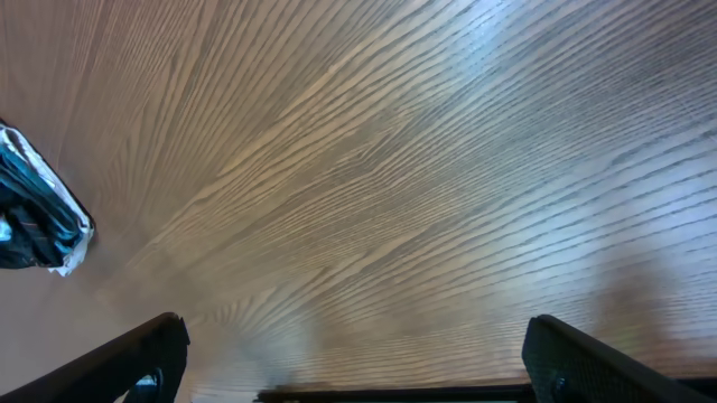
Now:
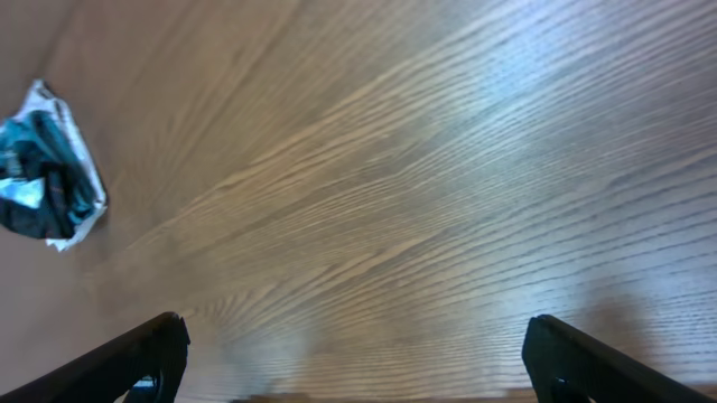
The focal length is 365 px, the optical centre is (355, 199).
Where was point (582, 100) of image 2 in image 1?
[569, 69]
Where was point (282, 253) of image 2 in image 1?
[273, 259]
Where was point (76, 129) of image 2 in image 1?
[38, 156]
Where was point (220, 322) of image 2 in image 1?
[231, 326]
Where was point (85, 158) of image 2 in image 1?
[56, 185]
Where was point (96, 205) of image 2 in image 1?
[83, 230]
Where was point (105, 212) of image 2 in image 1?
[94, 234]
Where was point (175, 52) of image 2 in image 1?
[108, 64]
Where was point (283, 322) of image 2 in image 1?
[290, 322]
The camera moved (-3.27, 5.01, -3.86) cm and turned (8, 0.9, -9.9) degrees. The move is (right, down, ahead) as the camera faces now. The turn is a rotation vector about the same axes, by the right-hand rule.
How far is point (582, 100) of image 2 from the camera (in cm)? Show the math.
In image 1: (569, 69)
Lens distortion: small
Without the rotation = (569, 69) rotated by (-8, -0.9, 9.9) degrees = (569, 161)
Parallax in y = 161 - 100 = 61 px
Pixels from centre = 161 - 199 = -38 px
Depth = (focal length * move down - pixels from centre * move ahead) / parallax = (365 * 5.01 - (-38) * (-3.86)) / 61 = (1828.65 - 146.68) / 61 = 1681.97 / 61 = 27.6 cm
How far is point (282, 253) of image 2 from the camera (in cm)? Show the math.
In image 1: (273, 259)
Lens distortion: small
Without the rotation = (273, 259) rotated by (-8, -0.9, 9.9) degrees = (250, 297)
Parallax in y = 297 - 253 = 44 px
Pixels from centre = 297 - 199 = 98 px
Depth = (focal length * move down - pixels from centre * move ahead) / parallax = (365 * 5.01 - 98 * (-3.86)) / 44 = (1828.65 - (-378.28)) / 44 = 2206.93 / 44 = 50.2 cm
